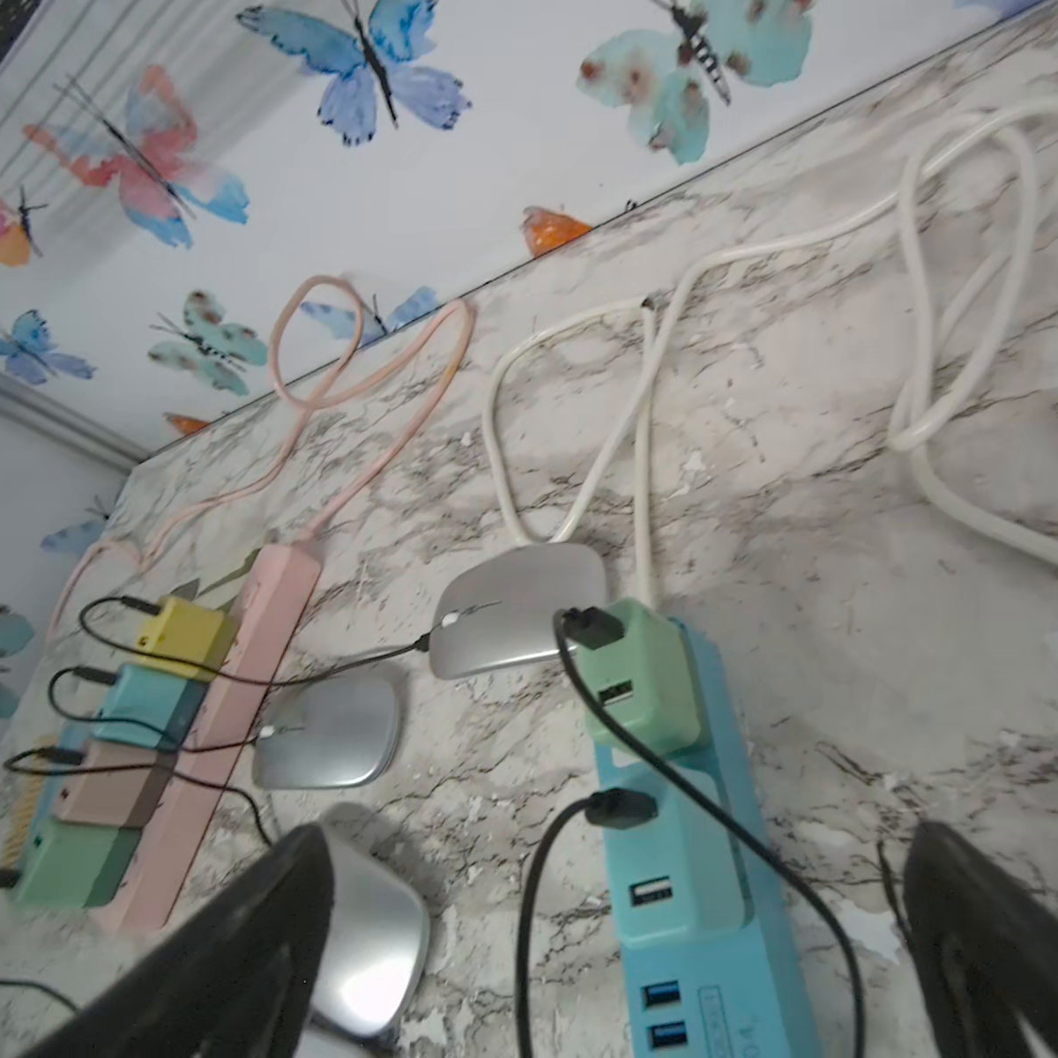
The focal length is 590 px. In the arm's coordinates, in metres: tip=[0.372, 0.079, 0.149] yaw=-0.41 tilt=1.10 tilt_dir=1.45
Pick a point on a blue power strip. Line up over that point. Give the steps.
Blue power strip: at (735, 976)
Where the gripper would land: (800, 897)
Error right in the picture ~ -0.016 m
Error up in the picture ~ -0.019 m
Picture right, in the arm's axes = (cos(yaw), sin(yaw)) = (cos(-0.41), sin(-0.41)) = (0.917, -0.399)
Picture up, in the arm's axes = (-sin(yaw), cos(yaw)) = (0.399, 0.917)
Move = error right * picture right + error up * picture up = -0.016 * (0.917, -0.399) + (-0.019) * (0.399, 0.917) = (-0.022, -0.011) m
Target = tip + move = (0.372, 0.079) + (-0.022, -0.011) = (0.350, 0.068) m
Distance to move = sqrt((-0.022)**2 + (-0.011)**2) = 0.025 m
Lined up already (within 0.02 m)? 0.025 >= 0.02, so no
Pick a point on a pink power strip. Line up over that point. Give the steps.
Pink power strip: at (278, 605)
Where the gripper would land: (800, 897)
Error right in the picture ~ -0.327 m
Error up in the picture ~ 0.164 m
Picture right, in the arm's axes = (cos(yaw), sin(yaw)) = (cos(-0.41), sin(-0.41)) = (0.917, -0.399)
Picture up, in the arm's axes = (-sin(yaw), cos(yaw)) = (0.399, 0.917)
Move = error right * picture right + error up * picture up = -0.327 * (0.917, -0.399) + 0.164 * (0.399, 0.917) = (-0.234, 0.281) m
Target = tip + move = (0.372, 0.079) + (-0.234, 0.281) = (0.138, 0.360) m
Distance to move = sqrt((-0.234)**2 + 0.281**2) = 0.366 m
Lined up already (within 0.02 m)? 0.366 >= 0.02, so no
